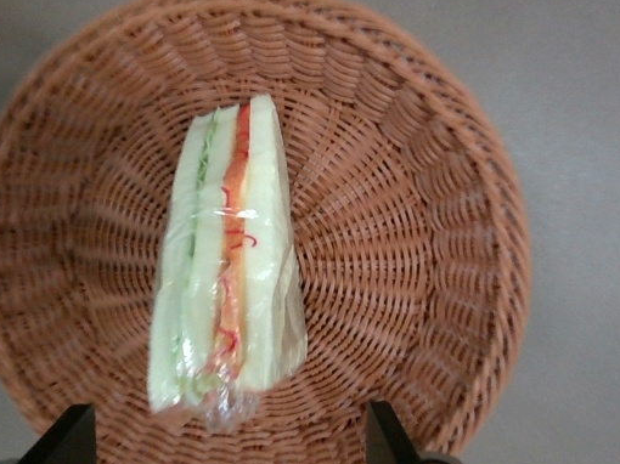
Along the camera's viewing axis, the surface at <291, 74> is 25.2 centimeters out.
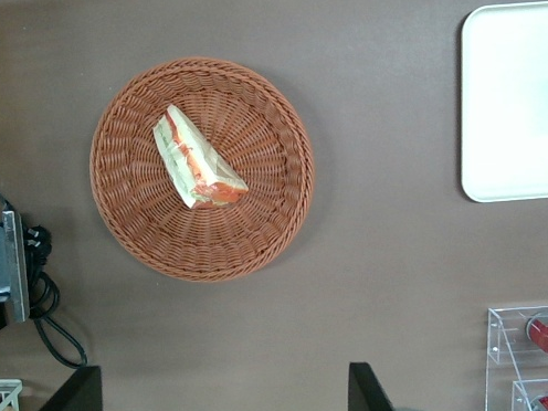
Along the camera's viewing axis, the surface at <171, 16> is 57.2 centimeters out.
